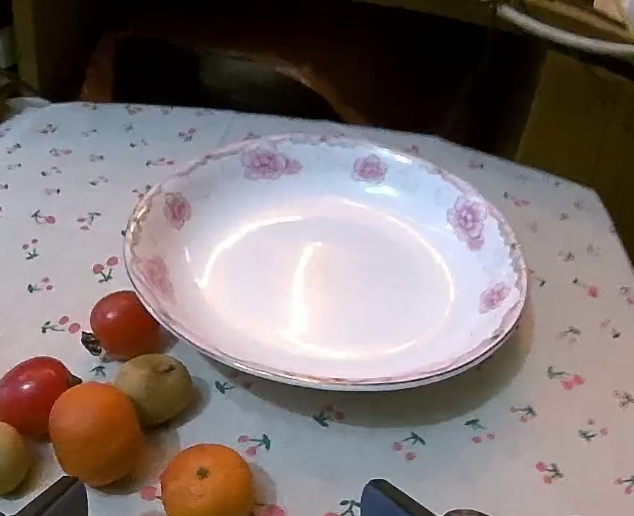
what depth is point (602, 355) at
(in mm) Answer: 249 millimetres.
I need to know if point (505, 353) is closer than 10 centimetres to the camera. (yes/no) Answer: No.
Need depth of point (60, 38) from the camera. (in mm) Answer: 419 millimetres.
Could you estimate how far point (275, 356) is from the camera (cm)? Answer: 22.1 centimetres.
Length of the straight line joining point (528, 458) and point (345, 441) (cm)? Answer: 7.7 centimetres.
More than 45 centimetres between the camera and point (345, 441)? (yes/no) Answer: No.
